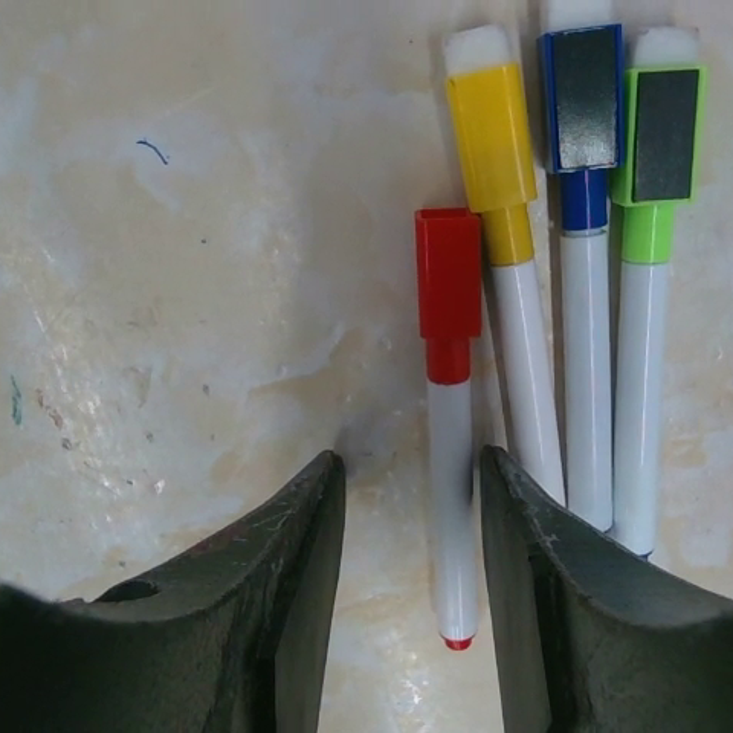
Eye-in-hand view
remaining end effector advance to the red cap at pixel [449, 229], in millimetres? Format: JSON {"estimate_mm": 17}
